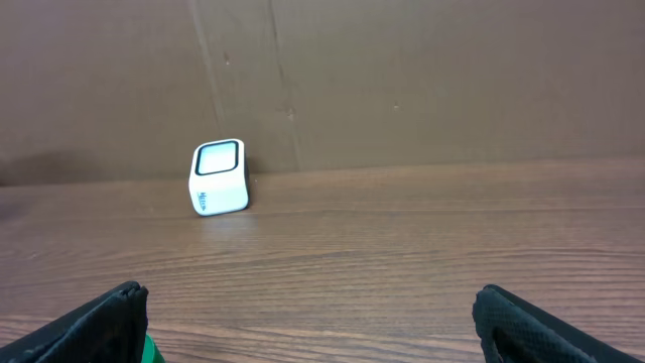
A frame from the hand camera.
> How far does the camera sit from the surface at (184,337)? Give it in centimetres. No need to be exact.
32 centimeters
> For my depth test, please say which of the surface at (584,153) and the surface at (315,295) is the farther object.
the surface at (584,153)
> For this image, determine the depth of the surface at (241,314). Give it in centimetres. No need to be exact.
34 centimeters
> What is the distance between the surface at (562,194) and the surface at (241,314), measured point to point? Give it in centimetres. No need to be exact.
46 centimeters
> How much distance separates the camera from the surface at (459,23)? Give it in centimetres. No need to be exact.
50 centimeters
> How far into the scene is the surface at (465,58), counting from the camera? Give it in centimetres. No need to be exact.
52 centimeters
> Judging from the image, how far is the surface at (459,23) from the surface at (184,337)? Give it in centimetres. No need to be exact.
55 centimeters
